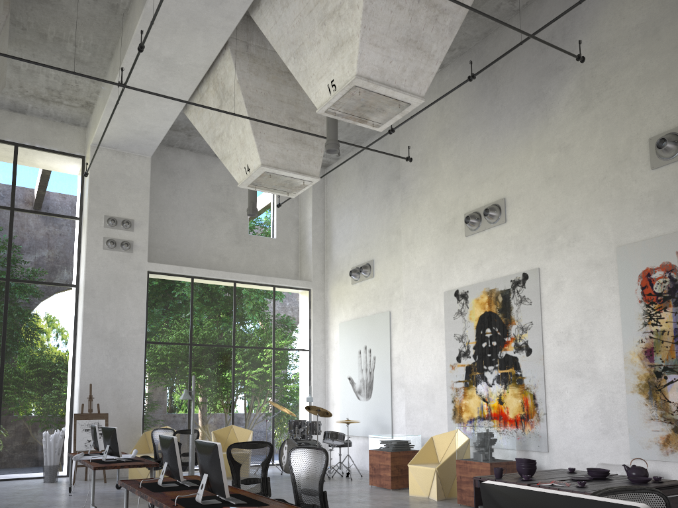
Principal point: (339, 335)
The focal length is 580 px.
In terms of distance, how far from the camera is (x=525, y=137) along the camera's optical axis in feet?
33.1

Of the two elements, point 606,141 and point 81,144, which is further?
point 81,144

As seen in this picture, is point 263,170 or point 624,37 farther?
point 263,170

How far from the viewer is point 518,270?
32.9 feet

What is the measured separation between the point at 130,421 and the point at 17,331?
16.2 meters

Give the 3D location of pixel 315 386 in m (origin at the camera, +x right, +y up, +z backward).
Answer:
(-0.66, -1.45, -16.23)

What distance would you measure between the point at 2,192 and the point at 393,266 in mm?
25682

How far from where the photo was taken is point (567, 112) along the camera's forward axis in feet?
30.7

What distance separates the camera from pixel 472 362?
1085 centimetres

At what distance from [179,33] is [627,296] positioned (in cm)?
826

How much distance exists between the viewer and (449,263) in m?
11.6

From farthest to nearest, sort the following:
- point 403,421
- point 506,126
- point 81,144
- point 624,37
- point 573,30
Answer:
point 81,144
point 403,421
point 506,126
point 573,30
point 624,37

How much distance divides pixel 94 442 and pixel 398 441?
711 inches

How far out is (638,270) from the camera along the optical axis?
815 centimetres

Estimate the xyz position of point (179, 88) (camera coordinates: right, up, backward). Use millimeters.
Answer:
(-3128, 4847, -11423)

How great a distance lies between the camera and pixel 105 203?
1385cm

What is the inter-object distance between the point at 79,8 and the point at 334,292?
8.80m

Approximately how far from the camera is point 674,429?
7.60 metres

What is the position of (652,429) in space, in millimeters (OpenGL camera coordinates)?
(4231, -1281, -7849)

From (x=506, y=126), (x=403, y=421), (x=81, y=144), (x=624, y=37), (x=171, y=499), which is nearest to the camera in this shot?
(x=171, y=499)

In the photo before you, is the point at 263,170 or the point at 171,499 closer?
the point at 171,499

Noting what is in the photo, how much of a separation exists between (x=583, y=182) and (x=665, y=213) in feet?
4.88

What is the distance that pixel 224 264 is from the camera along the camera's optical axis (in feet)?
52.7
